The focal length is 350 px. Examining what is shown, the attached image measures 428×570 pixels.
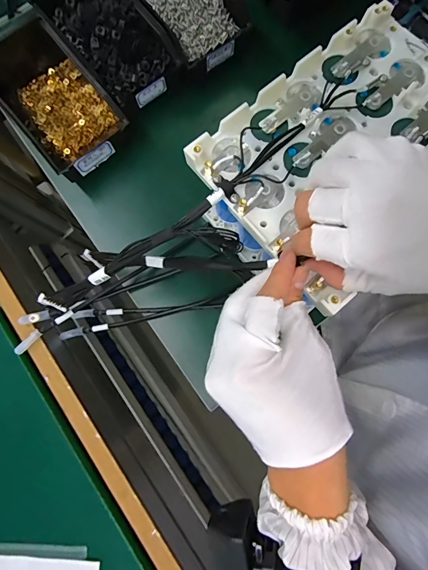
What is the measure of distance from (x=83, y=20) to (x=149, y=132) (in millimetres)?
143

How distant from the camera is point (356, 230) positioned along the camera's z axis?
18.9cm

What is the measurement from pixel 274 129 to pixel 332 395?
0.700 feet

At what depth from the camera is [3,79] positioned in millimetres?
462

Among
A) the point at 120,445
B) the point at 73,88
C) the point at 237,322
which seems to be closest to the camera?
the point at 237,322

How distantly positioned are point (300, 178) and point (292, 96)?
2.96 inches

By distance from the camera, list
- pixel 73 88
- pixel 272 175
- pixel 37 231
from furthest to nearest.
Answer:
pixel 37 231 → pixel 73 88 → pixel 272 175

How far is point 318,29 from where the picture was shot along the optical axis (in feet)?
1.679

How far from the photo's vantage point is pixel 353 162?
0.202 m

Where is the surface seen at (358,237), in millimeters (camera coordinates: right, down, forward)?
(80, -27, 189)

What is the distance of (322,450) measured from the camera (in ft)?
0.698

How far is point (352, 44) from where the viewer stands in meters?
0.292

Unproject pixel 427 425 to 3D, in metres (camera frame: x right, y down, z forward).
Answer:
(0.186, 0.121, 0.309)

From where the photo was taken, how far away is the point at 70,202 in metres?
0.447

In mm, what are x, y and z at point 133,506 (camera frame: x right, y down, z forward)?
(-77, 213, 363)

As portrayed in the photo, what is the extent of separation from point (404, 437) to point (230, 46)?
1.559 feet

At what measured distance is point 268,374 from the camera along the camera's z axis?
0.202 meters

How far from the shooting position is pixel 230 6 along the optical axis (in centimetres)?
42.4

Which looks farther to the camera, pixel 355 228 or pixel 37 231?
pixel 37 231

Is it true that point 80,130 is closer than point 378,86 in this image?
No

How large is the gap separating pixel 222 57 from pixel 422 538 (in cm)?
50.7

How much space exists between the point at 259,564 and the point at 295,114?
1.100 ft

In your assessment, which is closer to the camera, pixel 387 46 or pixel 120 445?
pixel 387 46
